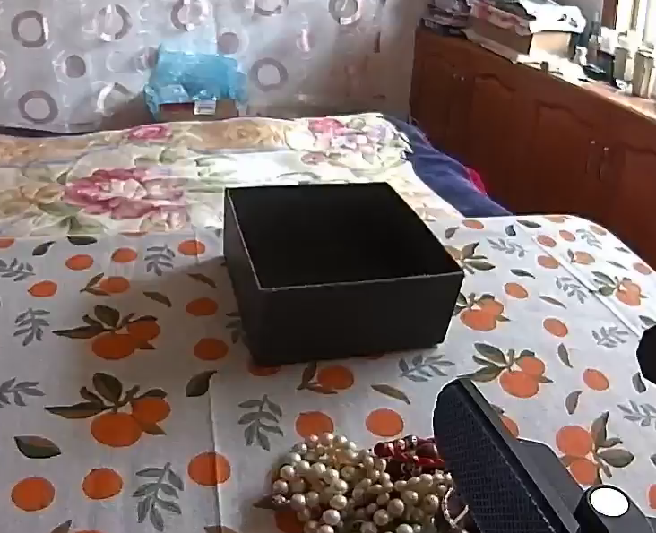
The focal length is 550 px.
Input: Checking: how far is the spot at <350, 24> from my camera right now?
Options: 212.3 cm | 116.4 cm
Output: 212.3 cm
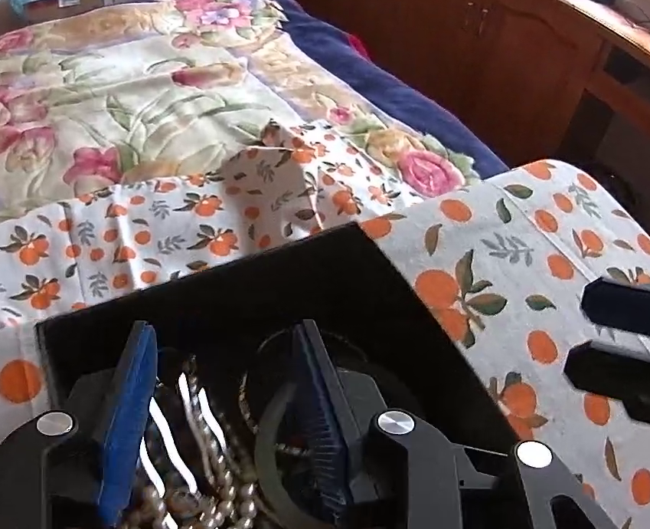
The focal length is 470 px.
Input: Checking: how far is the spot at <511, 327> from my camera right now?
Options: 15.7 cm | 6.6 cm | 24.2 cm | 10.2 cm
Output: 24.2 cm
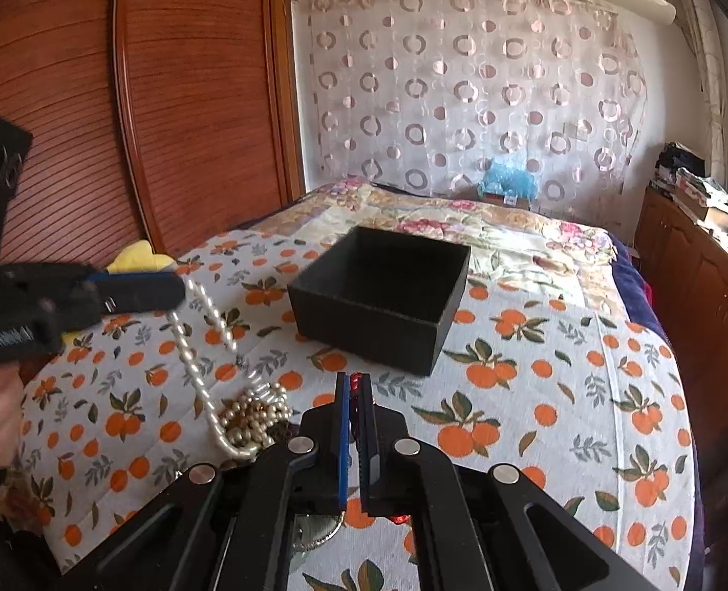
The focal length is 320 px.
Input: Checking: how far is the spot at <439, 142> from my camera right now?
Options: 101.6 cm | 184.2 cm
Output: 184.2 cm
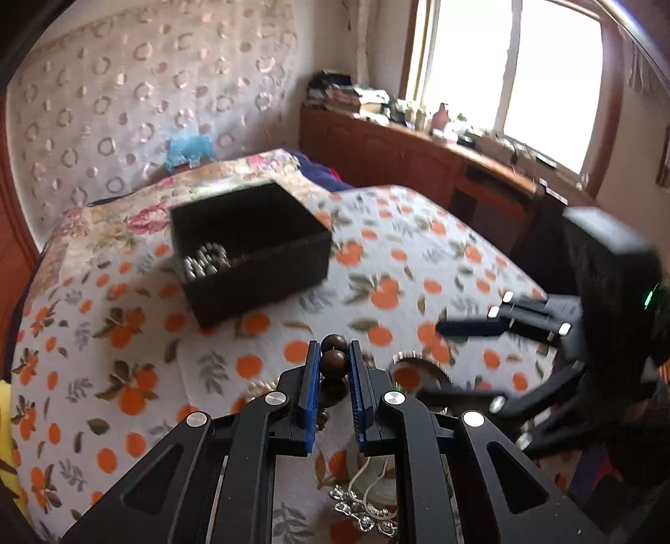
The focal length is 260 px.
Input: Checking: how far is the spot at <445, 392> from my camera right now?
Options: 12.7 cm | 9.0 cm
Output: 12.7 cm
